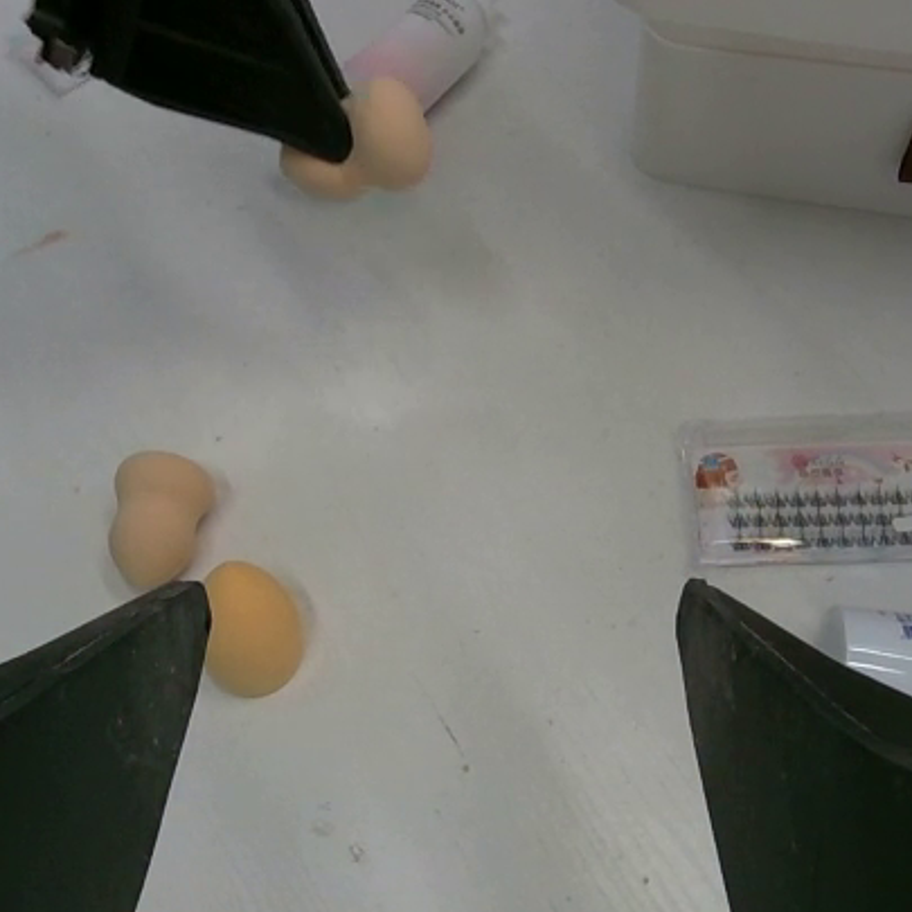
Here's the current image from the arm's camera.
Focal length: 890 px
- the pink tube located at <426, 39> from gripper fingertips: 402 mm.
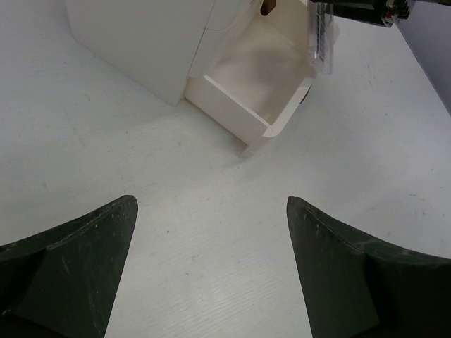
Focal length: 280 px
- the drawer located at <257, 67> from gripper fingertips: 374 mm.
